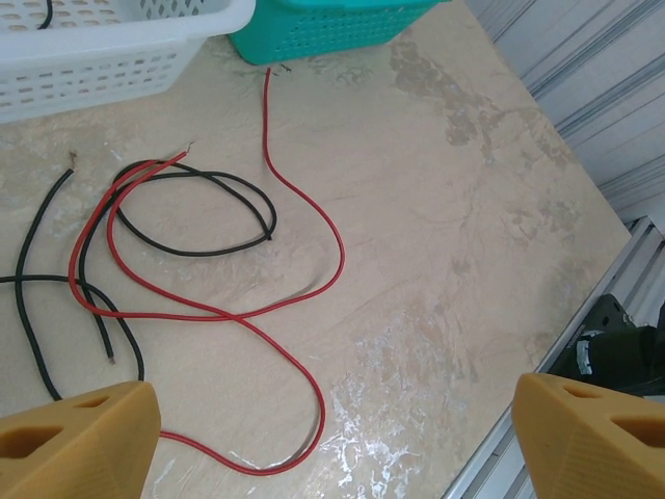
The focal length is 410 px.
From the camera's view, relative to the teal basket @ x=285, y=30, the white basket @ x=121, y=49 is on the left.
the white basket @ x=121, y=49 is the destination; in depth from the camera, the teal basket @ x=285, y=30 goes closer
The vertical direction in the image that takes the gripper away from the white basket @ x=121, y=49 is down.
